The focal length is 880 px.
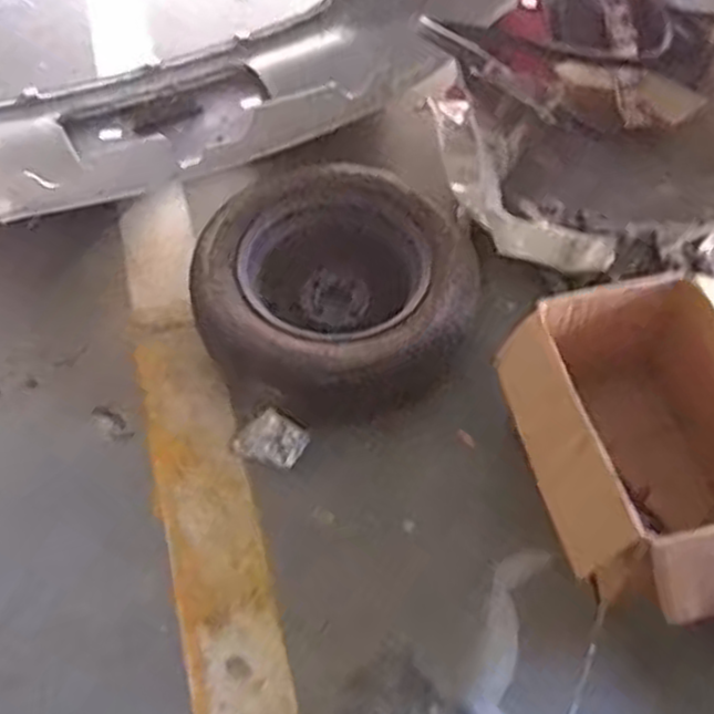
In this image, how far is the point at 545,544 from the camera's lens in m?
1.43

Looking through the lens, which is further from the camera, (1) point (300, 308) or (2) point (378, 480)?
(1) point (300, 308)

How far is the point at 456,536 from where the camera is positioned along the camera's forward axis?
4.656 ft

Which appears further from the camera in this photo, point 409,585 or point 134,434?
point 134,434

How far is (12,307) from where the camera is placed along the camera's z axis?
1.74 meters

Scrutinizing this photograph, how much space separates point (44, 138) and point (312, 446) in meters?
0.97

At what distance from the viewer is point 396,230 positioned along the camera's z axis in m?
1.64

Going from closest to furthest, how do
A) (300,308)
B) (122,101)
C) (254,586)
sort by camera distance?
(254,586), (300,308), (122,101)

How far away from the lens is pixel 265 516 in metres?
1.48

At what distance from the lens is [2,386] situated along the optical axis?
1607 mm

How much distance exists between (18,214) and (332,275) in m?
0.60

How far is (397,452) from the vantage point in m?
1.48

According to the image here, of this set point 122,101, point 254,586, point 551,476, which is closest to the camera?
point 551,476

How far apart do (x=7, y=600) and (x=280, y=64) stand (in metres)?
1.35

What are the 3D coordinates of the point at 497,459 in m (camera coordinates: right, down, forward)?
(0.231, 0.166, 1.470)

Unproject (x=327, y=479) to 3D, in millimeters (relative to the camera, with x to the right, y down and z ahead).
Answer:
(-49, 200, 1492)

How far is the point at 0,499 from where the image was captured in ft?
4.96

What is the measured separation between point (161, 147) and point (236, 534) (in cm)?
90.2

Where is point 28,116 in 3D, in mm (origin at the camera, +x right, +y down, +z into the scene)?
(-733, -536, 1944)

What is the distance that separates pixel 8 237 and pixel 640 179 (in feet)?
4.46

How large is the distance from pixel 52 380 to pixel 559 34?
54.31 inches

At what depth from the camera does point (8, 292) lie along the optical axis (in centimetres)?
176.4
